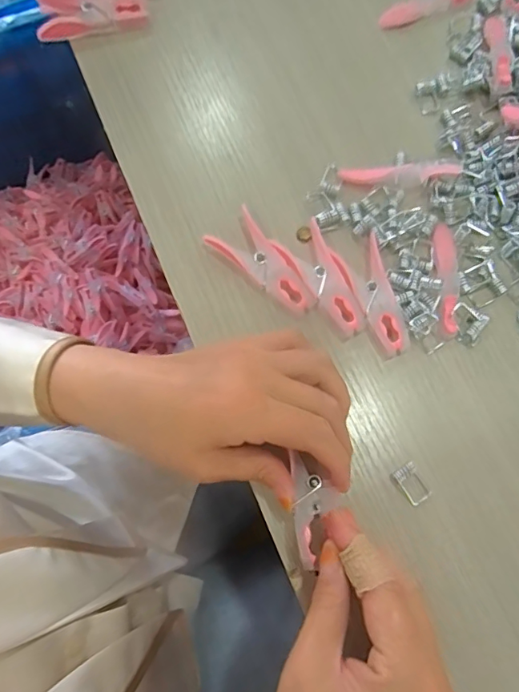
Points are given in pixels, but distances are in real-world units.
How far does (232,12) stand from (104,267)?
1.698 feet

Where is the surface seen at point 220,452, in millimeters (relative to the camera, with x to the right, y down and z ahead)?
(-20, 57, 249)

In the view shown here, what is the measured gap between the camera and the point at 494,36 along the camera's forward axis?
1.222ft

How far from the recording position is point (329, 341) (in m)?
0.30

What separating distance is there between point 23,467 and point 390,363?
0.34 metres

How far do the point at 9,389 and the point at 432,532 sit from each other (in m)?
0.25

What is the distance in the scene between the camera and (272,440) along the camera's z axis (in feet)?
0.78

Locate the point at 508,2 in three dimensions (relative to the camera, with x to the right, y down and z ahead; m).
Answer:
(0.186, -0.253, 0.383)

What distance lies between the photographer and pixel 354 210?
12.90 inches

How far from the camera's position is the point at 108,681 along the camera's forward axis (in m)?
0.24

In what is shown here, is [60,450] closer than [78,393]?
No

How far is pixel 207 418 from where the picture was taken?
0.24 m

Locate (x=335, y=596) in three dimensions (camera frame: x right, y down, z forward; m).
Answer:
(0.035, 0.116, 0.212)

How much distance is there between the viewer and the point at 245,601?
0.43 metres

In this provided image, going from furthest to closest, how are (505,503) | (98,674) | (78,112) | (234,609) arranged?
(78,112)
(234,609)
(505,503)
(98,674)

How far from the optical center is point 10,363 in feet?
0.90

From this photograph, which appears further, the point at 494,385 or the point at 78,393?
the point at 494,385

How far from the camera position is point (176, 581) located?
40.3 centimetres

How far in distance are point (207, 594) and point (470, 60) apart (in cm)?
48.6

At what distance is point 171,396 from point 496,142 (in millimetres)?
274

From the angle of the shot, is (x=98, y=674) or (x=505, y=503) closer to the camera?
(x=98, y=674)

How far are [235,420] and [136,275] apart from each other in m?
0.65

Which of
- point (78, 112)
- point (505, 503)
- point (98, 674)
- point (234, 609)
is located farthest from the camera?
point (78, 112)
